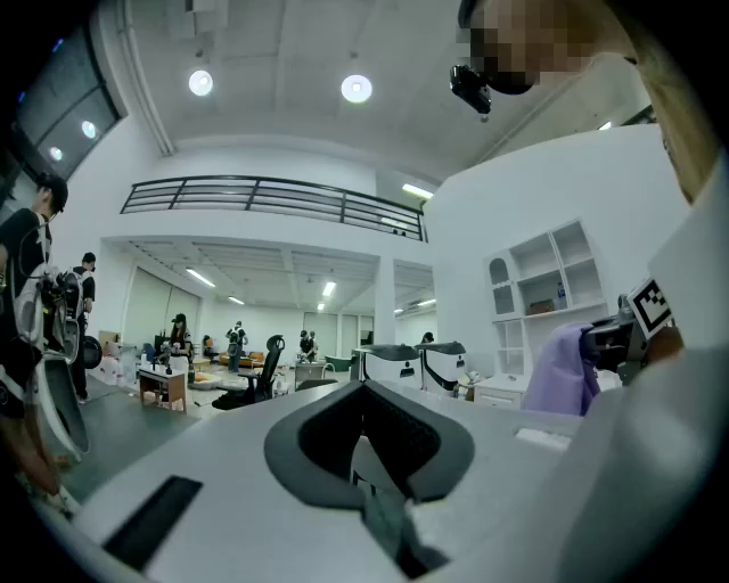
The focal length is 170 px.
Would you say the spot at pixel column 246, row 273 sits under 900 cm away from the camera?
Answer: Yes.
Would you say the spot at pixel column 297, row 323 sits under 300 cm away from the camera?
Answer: No.
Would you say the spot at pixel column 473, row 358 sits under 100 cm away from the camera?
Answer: No.
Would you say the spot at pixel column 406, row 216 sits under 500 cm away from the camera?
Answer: Yes.
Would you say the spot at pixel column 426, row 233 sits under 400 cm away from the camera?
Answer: Yes.
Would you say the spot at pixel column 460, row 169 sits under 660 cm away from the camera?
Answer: Yes.
